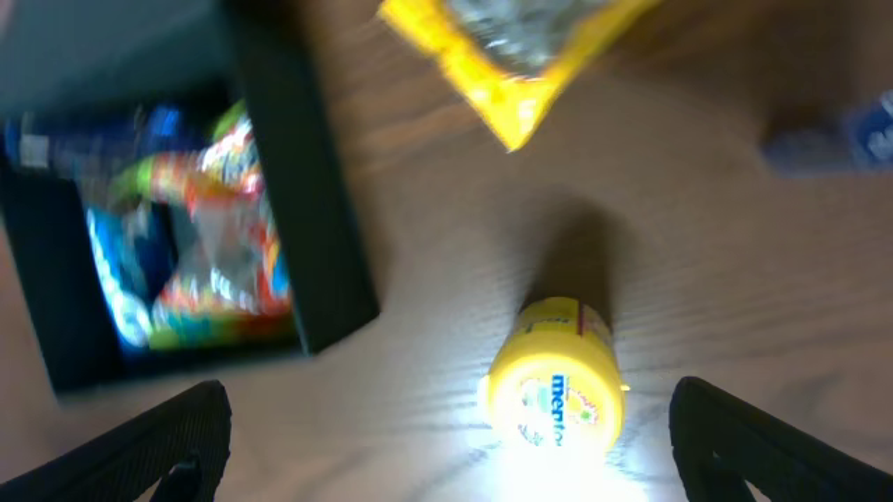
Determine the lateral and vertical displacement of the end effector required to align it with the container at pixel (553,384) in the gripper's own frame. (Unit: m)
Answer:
Right by 0.042m; down by 0.048m
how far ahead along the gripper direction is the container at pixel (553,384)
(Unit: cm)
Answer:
6.5cm
